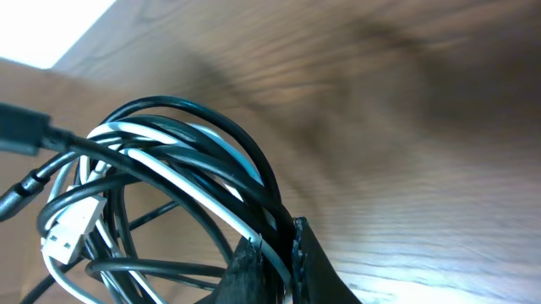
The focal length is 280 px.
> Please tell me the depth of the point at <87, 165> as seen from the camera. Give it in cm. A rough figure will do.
That's 11 cm.
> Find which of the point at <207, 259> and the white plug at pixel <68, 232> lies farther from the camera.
I'd go with the point at <207, 259>.
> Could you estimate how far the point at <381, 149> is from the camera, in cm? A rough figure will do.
Approximately 22 cm.
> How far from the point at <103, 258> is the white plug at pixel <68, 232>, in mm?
Looks like 19 mm.
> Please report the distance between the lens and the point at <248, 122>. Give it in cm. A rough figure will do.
Approximately 31 cm.
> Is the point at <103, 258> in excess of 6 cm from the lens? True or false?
True
